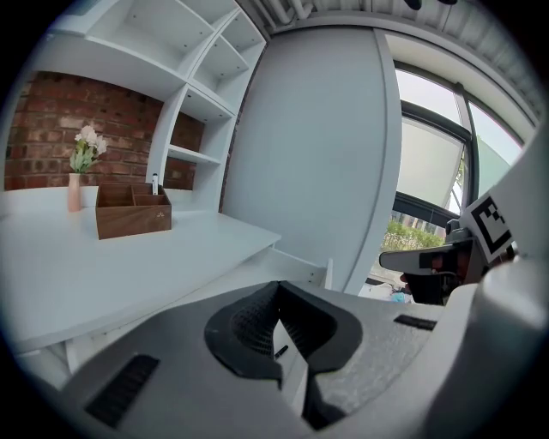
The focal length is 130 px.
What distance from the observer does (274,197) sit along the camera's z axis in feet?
2.789

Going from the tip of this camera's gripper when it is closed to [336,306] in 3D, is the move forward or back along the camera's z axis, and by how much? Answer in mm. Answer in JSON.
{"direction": "back", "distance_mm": 48}

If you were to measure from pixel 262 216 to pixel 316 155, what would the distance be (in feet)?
1.748

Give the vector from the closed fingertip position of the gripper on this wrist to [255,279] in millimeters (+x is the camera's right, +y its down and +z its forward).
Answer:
(-73, 147, 289)

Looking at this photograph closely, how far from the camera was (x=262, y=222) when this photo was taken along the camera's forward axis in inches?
35.70

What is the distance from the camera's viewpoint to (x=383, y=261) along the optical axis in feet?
0.520

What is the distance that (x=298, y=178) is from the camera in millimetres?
769

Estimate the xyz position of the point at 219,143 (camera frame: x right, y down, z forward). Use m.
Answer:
(-0.281, -0.375, 0.570)

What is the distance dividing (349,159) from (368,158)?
0.353 ft

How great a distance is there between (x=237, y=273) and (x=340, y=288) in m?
0.667

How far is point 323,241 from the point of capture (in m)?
0.735

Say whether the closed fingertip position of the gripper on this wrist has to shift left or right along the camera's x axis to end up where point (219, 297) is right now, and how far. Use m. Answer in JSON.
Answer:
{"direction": "left", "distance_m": 0.046}

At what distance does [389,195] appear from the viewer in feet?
1.804

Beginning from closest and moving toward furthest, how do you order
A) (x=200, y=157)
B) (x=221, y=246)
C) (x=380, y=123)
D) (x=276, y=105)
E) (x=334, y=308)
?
(x=334, y=308) → (x=221, y=246) → (x=200, y=157) → (x=380, y=123) → (x=276, y=105)

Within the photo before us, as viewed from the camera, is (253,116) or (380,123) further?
(253,116)

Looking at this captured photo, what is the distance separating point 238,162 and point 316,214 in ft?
2.335

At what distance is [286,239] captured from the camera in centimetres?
84.0

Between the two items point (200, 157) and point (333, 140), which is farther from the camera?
point (333, 140)

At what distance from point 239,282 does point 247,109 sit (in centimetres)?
123.1

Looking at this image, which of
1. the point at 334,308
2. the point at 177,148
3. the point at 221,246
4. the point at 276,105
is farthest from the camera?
the point at 276,105

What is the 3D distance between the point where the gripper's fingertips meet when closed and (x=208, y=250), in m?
0.231

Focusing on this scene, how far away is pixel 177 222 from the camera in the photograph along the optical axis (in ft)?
1.229

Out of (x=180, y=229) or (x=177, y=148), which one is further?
(x=177, y=148)

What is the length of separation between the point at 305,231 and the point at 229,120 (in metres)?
0.743

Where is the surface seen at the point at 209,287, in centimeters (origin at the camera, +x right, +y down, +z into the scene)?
(-17.9, 19.2, 30.9)

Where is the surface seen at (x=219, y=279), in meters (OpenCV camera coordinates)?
(-0.168, 0.185, 0.352)

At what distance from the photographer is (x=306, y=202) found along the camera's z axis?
2.497ft
